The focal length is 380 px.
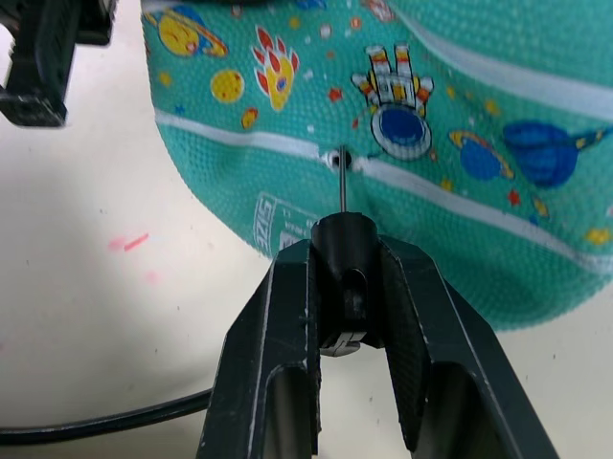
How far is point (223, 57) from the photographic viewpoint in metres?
0.132

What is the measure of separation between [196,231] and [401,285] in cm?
16.2

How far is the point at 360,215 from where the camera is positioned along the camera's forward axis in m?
0.097

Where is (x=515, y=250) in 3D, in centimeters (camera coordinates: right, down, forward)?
(5.2, 0.6, 9.2)

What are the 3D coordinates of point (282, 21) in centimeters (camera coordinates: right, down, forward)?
(-0.8, -6.9, 12.5)

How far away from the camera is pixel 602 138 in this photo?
68mm

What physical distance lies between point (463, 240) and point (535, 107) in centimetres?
4.1

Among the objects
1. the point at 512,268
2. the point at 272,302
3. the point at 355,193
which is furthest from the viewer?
the point at 355,193

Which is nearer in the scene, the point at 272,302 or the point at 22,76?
the point at 272,302

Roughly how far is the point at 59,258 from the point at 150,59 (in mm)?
138

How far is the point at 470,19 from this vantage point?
74 mm

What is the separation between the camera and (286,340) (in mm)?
62

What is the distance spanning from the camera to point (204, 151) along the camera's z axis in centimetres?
13.9

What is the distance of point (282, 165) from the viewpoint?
13.0 cm

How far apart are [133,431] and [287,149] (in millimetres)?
150

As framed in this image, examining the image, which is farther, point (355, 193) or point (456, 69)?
point (355, 193)

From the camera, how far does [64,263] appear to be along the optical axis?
0.689 feet
